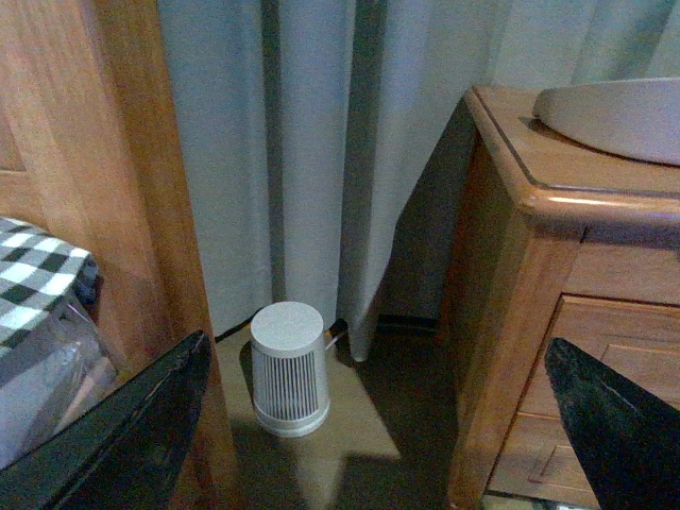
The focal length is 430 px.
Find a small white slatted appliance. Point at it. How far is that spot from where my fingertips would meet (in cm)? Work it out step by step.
Where the fingertips would meet: pixel (376, 350), depth ≈ 10.2 cm
Small white slatted appliance: pixel (290, 367), depth ≈ 66.7 cm
Ahead = object depth - fingertip depth = 66.7 - 10.2 = 56.5 cm
Right of the fingertips ≈ -8.6 cm
Down from the fingertips ≈ 14.6 cm
Distance = √(ahead² + right² + down²) = √(56.5² + (-8.6)² + 14.6²) = 59.0 cm
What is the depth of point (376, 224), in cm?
69.1
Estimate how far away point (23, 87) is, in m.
0.222
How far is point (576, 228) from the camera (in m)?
0.319
